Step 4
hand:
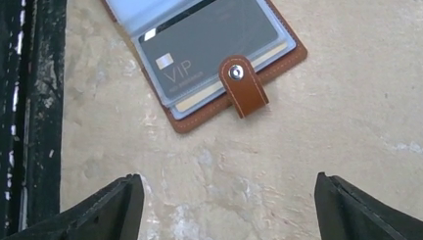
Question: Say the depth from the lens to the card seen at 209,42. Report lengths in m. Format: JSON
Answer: {"answer_m": 0.288}

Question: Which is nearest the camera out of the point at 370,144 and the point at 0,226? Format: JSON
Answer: {"answer": "point at 370,144"}

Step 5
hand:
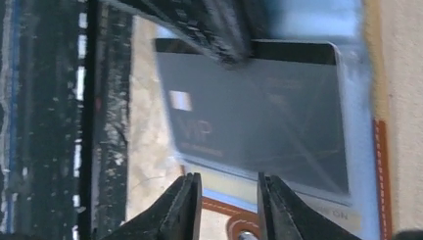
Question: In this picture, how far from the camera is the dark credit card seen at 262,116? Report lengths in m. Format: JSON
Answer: {"answer_m": 0.153}

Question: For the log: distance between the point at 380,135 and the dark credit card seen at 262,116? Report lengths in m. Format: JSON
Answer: {"answer_m": 0.041}

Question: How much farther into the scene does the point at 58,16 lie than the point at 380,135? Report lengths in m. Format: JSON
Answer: {"answer_m": 0.120}

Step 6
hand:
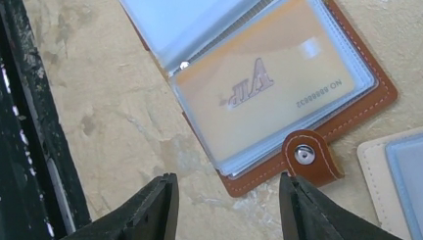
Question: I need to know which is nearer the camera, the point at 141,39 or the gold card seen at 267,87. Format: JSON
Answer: {"answer": "gold card seen at 267,87"}

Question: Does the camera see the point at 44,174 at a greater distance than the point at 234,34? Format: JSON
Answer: {"answer": true}

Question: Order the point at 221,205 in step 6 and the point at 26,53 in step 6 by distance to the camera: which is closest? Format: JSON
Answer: {"answer": "point at 221,205 in step 6"}

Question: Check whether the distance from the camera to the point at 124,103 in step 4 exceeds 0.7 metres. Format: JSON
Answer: {"answer": false}

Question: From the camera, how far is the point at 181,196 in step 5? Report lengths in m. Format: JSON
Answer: {"answer_m": 0.113}

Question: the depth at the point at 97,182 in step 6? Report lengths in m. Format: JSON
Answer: {"answer_m": 0.292}

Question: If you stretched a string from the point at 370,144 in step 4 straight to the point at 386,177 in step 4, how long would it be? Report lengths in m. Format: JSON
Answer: {"answer_m": 0.022}

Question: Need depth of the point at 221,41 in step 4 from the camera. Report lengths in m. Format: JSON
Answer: {"answer_m": 0.286}

